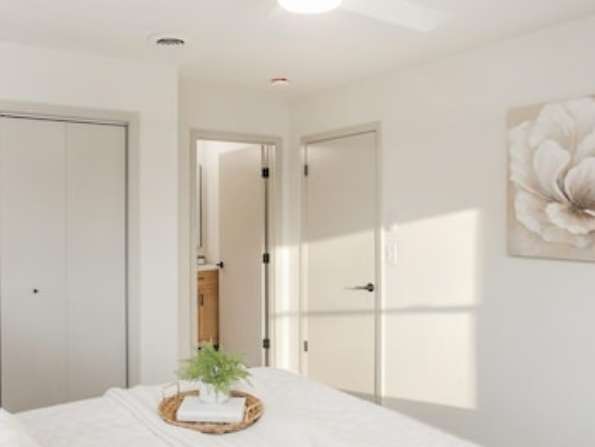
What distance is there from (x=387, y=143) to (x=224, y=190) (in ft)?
6.14

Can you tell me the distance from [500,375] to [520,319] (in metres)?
0.37

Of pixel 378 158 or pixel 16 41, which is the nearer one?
pixel 16 41

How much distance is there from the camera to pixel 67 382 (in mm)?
3460

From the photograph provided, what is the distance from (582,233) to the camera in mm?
3034

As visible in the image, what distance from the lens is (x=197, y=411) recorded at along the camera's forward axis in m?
2.06

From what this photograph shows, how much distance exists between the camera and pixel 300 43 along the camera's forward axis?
3.33 meters

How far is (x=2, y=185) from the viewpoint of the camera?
127 inches

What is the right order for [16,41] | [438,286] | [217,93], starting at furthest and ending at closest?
[217,93], [438,286], [16,41]

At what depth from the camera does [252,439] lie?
1948 mm

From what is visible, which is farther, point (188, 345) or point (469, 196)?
point (188, 345)

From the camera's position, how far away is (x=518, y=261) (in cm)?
335

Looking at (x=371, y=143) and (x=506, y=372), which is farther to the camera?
(x=371, y=143)

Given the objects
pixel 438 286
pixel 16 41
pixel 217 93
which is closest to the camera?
pixel 16 41

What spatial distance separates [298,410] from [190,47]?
2.16 metres

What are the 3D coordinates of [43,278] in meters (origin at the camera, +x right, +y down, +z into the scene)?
(-1.56, 0.34, 3.38)

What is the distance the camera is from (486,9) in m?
2.86

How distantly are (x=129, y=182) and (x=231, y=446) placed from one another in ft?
7.45

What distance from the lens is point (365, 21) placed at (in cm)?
298

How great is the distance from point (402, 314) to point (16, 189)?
8.63ft

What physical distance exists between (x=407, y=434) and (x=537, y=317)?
155 centimetres

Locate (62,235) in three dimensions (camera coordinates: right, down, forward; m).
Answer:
(-1.47, 0.07, 3.45)

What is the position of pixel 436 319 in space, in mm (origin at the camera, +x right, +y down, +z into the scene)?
(879, 614, 3784)
